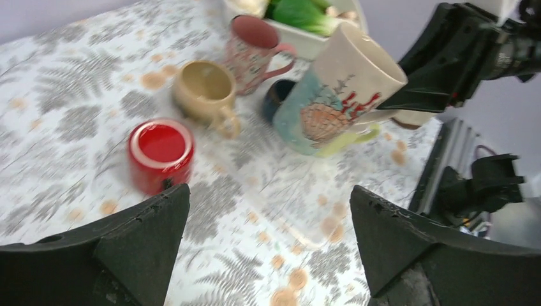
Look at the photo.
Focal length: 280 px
Input: After turning the image a quarter turn clockwise, would the pink mug located at (252, 47) sit below or above the red mug located at (160, 140)?
Output: below
Input: Reading the photo row by row from the bottom, which of the red mug located at (160, 140) or the pink mug located at (252, 47) would you reach first?
Output: the red mug
Input: To push the red mug located at (160, 140) away from the pink mug located at (252, 47), should I put my hand on the right or left side of the red mug located at (160, 140), as seen from the camera?
Output: right
